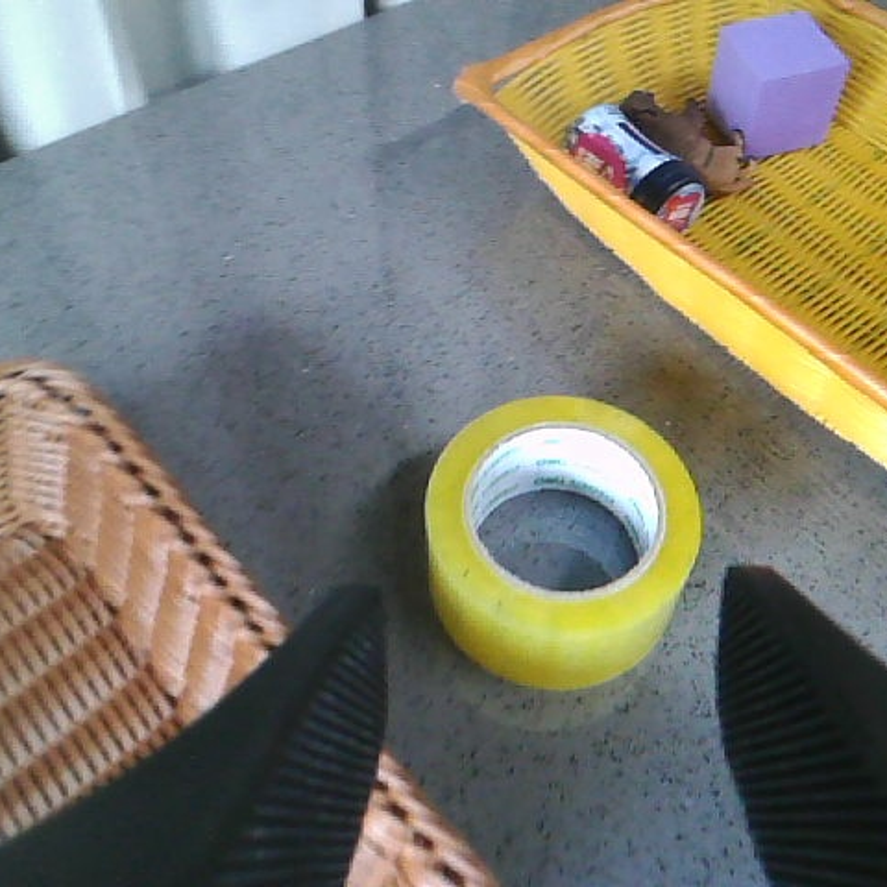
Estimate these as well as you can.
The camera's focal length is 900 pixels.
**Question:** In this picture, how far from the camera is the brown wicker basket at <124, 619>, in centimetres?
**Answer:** 35.9cm

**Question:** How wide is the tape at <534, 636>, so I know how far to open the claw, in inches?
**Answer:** 4.3in

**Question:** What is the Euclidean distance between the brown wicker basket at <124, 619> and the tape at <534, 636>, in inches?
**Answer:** 6.4in

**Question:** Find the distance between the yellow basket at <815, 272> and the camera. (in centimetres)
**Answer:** 51.5cm

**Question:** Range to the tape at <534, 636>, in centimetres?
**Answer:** 33.9cm

